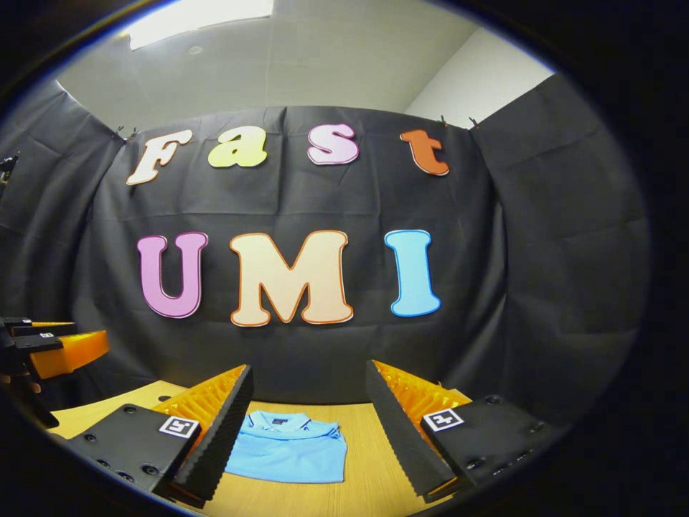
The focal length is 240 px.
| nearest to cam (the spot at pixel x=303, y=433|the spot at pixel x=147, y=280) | The spot at pixel x=303, y=433. |
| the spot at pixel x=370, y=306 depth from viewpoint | 65.3 cm. |
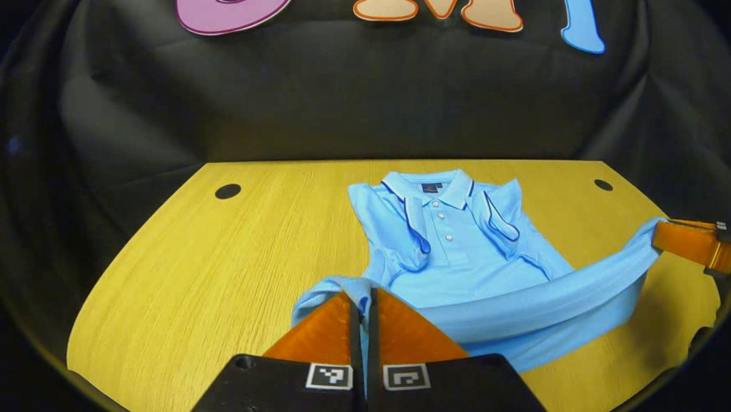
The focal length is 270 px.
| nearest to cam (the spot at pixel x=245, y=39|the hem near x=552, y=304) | The hem near x=552, y=304. |
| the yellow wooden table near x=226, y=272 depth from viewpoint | 29.5 cm. |
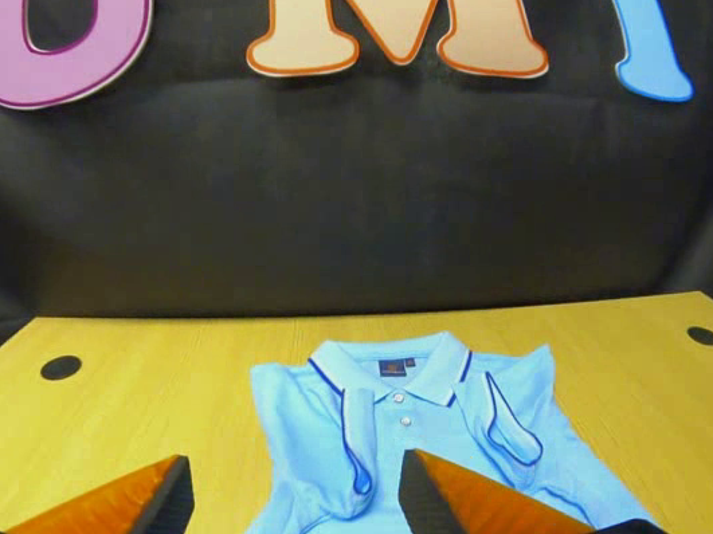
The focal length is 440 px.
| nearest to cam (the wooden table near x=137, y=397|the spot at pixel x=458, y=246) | The wooden table near x=137, y=397. |
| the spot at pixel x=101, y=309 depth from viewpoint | 48.2 cm. |
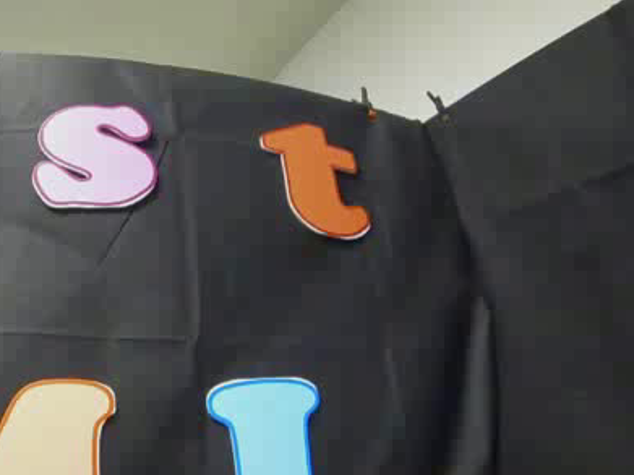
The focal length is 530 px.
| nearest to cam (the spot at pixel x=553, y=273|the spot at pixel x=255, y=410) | The spot at pixel x=255, y=410. |
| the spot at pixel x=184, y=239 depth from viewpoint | 73.4 cm. |
